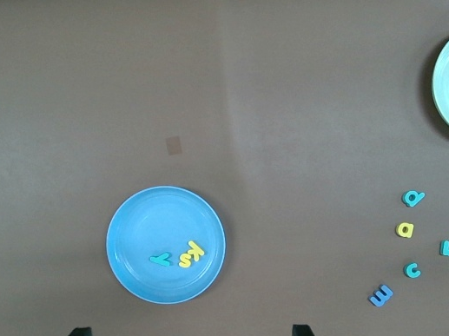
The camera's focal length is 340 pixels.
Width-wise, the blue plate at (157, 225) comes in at 197 mm.
